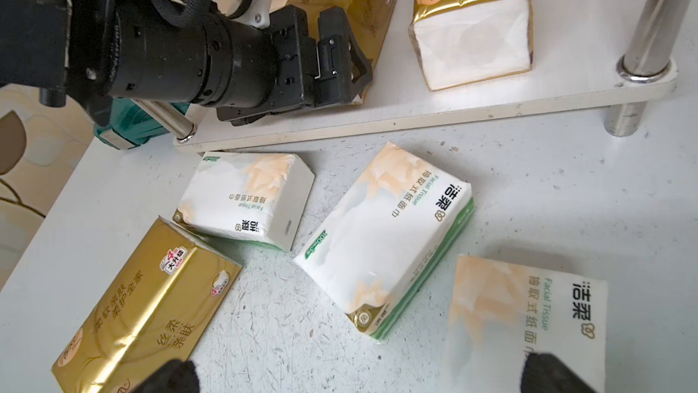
For the fingertips to be even with the white tissue pack at pixel (244, 197), the arm must advance 9.8 inches.
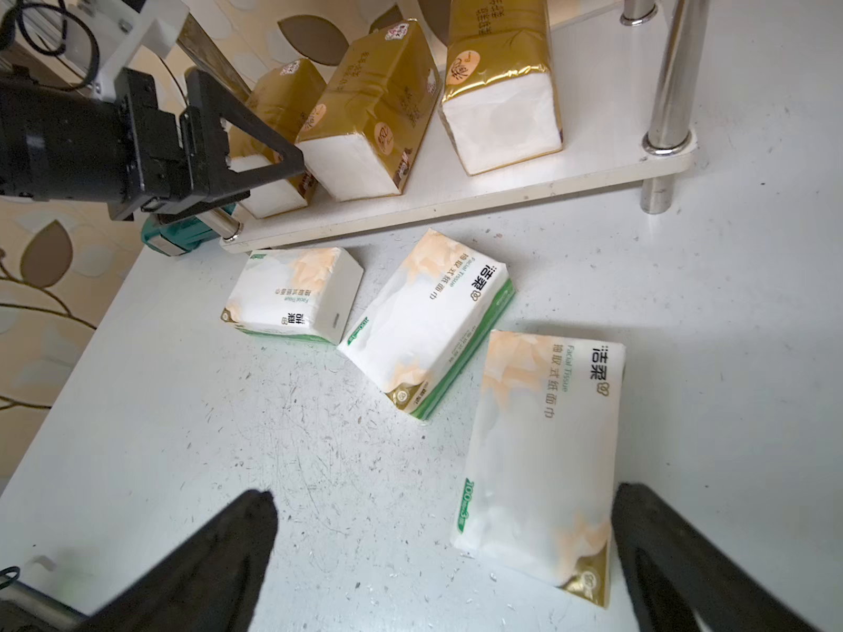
For the fingertips to be even with the white tissue box at pixel (415, 336), the arm must advance 7.2 inches.
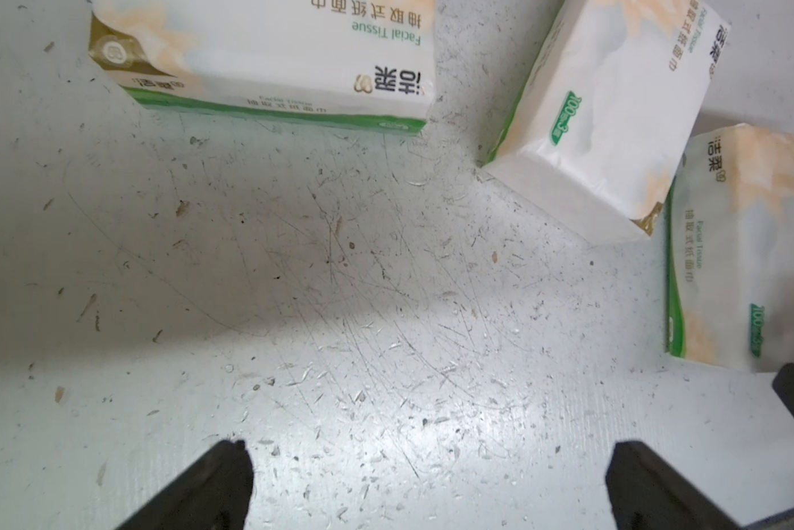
For the fingertips to be even with the white tissue box at pixel (760, 197), the arm must advance 5.6 inches.
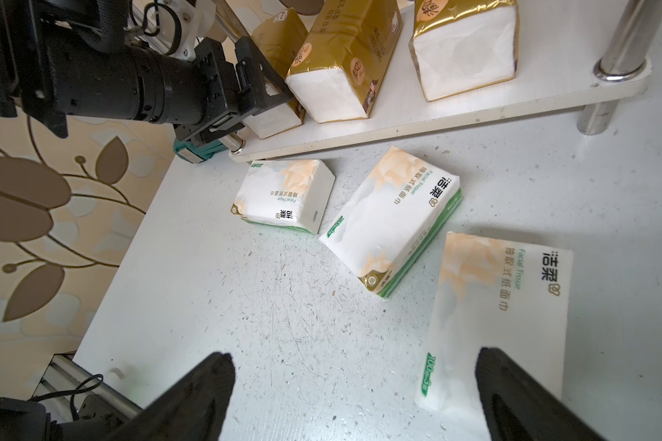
For the fingertips to be even with the white tissue pack at pixel (284, 193), the arm must advance 10.2 inches.
